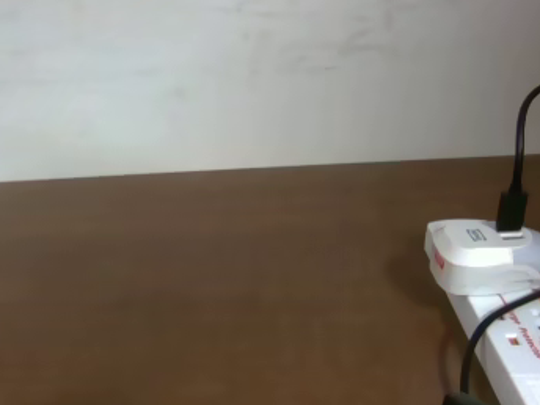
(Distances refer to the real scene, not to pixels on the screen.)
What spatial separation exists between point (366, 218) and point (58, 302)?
29.6 cm

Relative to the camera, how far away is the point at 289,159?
0.633 meters

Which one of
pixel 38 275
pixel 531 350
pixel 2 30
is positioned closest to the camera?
pixel 531 350

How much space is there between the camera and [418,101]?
0.610 metres

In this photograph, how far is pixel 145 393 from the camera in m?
0.313

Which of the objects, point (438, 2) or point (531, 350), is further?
point (438, 2)

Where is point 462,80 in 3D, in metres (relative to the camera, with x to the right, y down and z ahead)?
(0.208, -0.133, 0.602)

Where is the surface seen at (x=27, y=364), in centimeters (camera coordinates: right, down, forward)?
(-17.0, 11.5, 33.3)

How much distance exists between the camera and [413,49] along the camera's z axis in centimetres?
58.4

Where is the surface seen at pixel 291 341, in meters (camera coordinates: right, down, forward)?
(0.014, 0.097, 0.356)

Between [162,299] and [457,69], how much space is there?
1.354ft

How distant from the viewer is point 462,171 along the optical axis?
1.980 ft

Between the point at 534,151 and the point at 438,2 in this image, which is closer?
the point at 438,2

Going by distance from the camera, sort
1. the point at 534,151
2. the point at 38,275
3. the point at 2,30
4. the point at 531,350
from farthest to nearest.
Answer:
1. the point at 534,151
2. the point at 2,30
3. the point at 38,275
4. the point at 531,350

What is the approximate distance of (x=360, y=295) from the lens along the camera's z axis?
15.85 inches

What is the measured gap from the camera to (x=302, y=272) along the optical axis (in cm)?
43.2

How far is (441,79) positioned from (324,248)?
10.35 inches

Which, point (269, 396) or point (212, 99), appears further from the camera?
point (212, 99)

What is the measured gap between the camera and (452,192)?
1.836ft

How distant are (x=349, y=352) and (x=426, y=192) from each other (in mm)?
264

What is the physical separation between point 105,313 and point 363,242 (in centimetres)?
23.4

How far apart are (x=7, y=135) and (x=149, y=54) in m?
0.211

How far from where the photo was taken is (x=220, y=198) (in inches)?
22.05
